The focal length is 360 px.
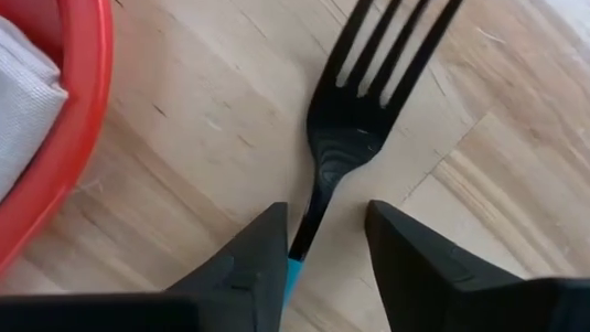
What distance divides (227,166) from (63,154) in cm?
4.2

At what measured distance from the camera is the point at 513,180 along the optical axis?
0.109 m

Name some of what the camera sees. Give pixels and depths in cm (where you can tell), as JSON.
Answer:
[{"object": "blue handle", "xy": [289, 279]}, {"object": "black fork", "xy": [358, 120], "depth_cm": 10.4}]

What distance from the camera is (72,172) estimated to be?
86 millimetres

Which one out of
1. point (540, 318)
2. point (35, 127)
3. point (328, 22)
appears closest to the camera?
point (540, 318)

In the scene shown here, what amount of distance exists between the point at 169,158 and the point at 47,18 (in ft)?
0.169

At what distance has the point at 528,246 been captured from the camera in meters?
0.112

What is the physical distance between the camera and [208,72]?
0.102 metres

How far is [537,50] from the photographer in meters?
0.104

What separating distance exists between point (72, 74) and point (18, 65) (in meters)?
0.011

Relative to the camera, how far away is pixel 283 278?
0.091 m

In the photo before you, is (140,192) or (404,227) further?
(140,192)

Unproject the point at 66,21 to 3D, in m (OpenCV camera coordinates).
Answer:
(-0.053, -0.034, 0.081)

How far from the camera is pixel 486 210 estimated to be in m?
0.110

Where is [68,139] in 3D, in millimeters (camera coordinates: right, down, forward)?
(-54, -6, 83)

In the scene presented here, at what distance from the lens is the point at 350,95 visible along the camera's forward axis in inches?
4.07

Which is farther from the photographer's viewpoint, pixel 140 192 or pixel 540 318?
pixel 140 192
